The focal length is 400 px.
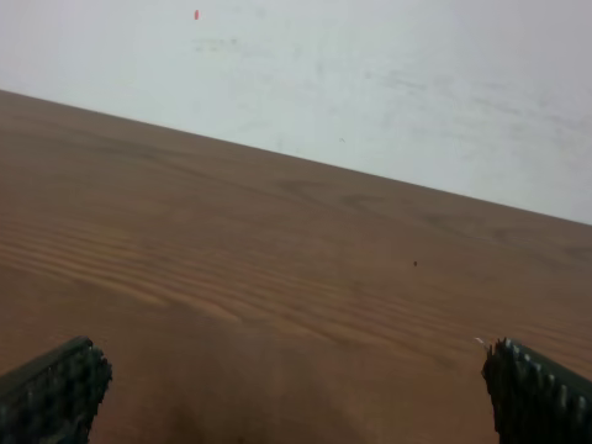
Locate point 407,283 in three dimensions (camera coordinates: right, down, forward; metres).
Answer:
(0.112, 0.062, 0.403)

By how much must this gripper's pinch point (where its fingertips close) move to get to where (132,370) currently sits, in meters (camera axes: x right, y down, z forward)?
(-0.107, 0.064, 0.168)

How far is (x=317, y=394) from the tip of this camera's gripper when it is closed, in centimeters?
20.0

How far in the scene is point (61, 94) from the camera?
0.606 meters

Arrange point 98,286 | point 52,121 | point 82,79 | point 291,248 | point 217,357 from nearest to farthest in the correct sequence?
point 217,357 → point 98,286 → point 291,248 → point 52,121 → point 82,79

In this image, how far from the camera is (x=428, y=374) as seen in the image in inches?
12.21

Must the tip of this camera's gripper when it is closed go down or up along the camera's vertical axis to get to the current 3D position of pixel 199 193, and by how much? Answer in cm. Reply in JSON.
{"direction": "up", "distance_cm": 6.8}

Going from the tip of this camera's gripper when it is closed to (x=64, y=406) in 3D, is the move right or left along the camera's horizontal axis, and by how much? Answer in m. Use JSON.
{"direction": "left", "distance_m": 0.046}

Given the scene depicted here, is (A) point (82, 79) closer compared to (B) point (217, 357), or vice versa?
(B) point (217, 357)

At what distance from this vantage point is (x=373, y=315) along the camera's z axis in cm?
35.5

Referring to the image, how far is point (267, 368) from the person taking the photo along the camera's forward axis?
0.285 meters

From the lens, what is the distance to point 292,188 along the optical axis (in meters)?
0.529

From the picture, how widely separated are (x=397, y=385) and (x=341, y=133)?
387 mm

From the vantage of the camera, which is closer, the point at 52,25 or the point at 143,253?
the point at 143,253

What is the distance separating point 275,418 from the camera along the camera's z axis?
10.05 inches

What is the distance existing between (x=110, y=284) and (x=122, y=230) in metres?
0.076

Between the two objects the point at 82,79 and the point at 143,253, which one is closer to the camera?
the point at 143,253

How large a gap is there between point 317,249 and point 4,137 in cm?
41.1

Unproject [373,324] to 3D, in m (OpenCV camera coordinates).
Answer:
(0.066, 0.089, 0.344)

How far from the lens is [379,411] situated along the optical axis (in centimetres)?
27.4

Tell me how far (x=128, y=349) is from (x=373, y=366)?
178mm

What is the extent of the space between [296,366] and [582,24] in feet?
1.764

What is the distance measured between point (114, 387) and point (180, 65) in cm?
45.7

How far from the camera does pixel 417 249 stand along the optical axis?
0.460 m

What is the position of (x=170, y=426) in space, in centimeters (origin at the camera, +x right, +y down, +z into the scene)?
(-7.5, 12.2, 23.8)

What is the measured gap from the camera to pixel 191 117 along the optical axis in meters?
0.603

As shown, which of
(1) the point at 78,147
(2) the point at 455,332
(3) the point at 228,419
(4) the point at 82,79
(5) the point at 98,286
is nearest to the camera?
(3) the point at 228,419
